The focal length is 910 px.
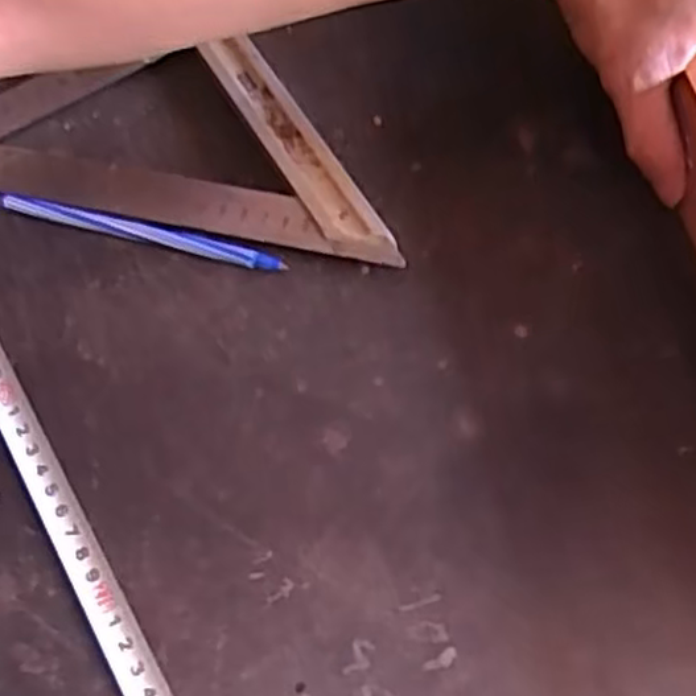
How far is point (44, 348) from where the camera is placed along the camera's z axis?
0.393m

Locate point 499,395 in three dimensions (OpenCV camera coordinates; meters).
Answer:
(0.062, 0.019, 0.375)

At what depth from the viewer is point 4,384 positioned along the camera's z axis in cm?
38.8

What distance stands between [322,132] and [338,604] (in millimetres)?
215

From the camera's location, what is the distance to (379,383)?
14.92 inches

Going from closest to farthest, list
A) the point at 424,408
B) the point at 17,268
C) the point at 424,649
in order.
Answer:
the point at 424,649 < the point at 424,408 < the point at 17,268

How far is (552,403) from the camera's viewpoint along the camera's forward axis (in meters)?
0.373

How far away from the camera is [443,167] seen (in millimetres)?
428

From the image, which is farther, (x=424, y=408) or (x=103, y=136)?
(x=103, y=136)

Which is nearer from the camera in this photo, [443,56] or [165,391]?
[165,391]

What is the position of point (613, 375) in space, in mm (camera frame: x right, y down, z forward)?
(109, 11, 377)

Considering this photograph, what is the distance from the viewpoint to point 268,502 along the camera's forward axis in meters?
0.360

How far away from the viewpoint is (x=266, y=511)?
359 millimetres

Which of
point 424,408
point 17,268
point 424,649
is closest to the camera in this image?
point 424,649

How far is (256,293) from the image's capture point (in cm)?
40.2

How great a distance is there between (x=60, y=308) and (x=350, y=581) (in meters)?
0.175

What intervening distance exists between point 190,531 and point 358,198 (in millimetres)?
162

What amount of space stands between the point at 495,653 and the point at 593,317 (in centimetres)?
14.5

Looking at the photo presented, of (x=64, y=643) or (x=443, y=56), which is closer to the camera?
(x=64, y=643)

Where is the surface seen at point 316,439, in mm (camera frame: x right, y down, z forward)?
(-13, 37, 369)

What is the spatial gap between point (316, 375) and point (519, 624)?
126 millimetres

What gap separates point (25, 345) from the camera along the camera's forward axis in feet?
1.295

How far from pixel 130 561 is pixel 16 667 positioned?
55mm
